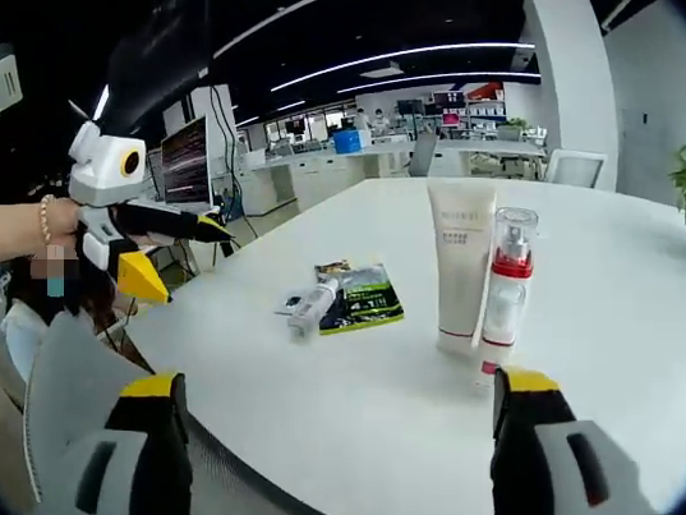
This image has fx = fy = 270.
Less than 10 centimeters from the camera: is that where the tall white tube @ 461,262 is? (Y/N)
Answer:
N.
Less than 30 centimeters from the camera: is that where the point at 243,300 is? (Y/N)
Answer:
N.
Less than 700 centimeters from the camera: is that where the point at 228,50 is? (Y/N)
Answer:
Y.
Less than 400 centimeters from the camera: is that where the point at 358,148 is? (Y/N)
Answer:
Y.
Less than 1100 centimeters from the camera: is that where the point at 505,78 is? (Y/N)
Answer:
Y.
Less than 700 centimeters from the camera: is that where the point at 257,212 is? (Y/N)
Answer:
Y.
